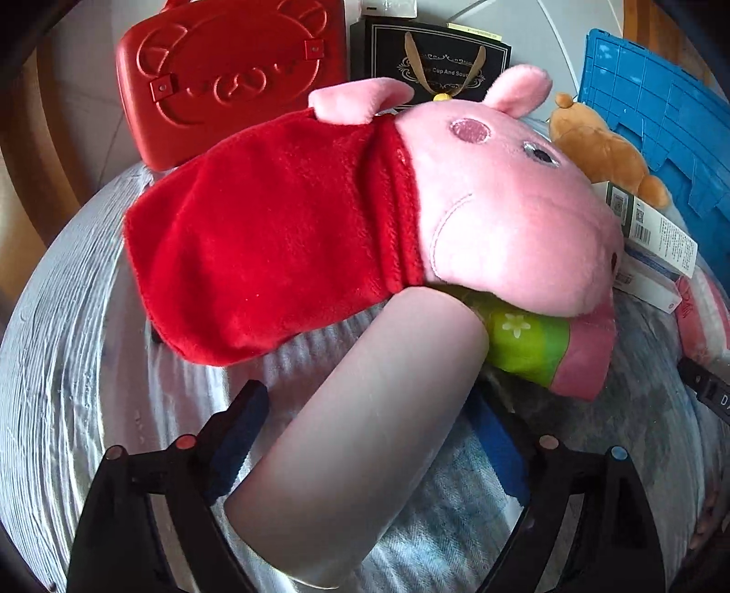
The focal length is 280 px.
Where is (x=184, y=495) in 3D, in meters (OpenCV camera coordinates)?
(-0.046, 0.048, 0.048)

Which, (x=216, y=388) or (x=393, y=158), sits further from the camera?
(x=216, y=388)

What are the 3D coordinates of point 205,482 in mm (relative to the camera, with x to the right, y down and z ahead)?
(-45, 49, 58)

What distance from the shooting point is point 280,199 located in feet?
0.24

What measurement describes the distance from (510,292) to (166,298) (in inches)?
4.45

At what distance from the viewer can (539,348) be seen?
0.09 metres

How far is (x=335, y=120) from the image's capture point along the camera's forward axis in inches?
2.98

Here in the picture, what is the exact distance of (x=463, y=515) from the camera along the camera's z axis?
8.3 centimetres

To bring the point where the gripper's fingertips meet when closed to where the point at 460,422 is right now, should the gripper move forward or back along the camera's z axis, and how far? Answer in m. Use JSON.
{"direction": "back", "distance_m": 0.022}

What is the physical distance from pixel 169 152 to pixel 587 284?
0.39 meters

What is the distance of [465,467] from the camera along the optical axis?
0.314ft

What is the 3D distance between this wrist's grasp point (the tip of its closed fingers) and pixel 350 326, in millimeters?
27

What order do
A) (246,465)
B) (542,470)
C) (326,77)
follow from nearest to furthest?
(542,470) → (246,465) → (326,77)

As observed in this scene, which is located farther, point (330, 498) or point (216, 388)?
point (216, 388)

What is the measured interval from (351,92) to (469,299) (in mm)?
87

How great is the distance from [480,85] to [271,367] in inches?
21.97

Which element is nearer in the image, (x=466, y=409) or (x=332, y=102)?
(x=332, y=102)

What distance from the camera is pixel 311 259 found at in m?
0.08

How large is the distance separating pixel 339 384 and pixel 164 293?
0.07 metres

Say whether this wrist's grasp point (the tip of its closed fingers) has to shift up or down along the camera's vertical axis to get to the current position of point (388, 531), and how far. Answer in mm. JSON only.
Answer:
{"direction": "down", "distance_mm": 50}

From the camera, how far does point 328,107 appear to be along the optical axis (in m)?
0.07

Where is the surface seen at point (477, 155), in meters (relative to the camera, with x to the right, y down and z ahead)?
(0.035, -0.047, 0.073)

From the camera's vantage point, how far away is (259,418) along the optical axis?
10.1 centimetres

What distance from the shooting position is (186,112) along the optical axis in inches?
8.36

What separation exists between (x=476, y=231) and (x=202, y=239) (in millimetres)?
83

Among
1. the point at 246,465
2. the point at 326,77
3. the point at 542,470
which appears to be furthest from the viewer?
the point at 326,77

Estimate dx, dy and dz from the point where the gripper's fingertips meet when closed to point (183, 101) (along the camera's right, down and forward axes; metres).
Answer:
(-0.202, -0.266, 0.069)
